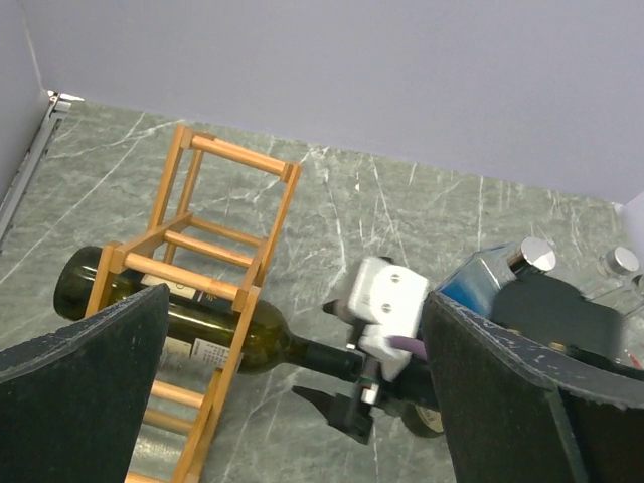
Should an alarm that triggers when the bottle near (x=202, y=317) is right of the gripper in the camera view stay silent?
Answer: Yes
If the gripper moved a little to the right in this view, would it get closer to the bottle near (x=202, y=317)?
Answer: No
